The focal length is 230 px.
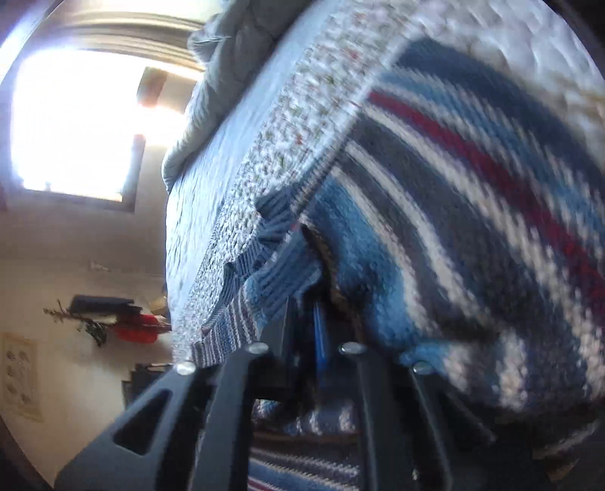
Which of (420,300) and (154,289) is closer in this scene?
(420,300)

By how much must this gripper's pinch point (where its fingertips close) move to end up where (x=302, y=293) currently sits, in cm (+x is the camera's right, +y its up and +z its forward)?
(-0.2, 0.8, 1.5)

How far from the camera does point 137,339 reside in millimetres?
1715

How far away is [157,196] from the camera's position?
5.812ft

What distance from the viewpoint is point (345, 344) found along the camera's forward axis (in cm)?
7.7

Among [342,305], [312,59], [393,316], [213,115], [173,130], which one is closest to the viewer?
[393,316]

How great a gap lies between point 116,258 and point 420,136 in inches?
116.86

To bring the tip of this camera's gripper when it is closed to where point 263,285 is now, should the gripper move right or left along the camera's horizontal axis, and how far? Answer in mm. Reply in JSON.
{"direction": "left", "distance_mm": 35}

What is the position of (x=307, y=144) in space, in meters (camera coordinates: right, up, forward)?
(0.003, 0.094, 0.197)

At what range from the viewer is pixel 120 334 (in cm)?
160.7

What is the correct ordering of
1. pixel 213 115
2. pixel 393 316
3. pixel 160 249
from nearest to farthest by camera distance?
pixel 393 316 < pixel 213 115 < pixel 160 249

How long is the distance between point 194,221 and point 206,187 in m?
0.137

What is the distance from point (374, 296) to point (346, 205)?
0.056m

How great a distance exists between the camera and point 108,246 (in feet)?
6.205

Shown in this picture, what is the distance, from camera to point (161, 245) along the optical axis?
7.197 feet

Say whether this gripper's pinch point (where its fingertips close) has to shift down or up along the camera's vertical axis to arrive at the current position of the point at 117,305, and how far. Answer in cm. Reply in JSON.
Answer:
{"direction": "down", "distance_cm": 47.1}

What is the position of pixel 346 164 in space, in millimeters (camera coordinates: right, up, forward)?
(27, 55, 142)

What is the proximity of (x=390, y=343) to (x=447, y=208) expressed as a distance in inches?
2.61

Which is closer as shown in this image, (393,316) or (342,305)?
(393,316)

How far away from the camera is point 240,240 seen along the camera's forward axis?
30.7cm

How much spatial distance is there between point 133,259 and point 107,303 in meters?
0.855

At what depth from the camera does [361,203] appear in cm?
12.6

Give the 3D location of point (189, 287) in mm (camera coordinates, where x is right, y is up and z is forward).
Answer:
(-348, -117, 640)

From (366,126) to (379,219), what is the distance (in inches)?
2.59

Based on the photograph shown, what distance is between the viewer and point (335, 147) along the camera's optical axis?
6.19 inches

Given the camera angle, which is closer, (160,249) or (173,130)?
(173,130)

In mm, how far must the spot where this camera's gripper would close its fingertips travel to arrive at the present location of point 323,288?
18
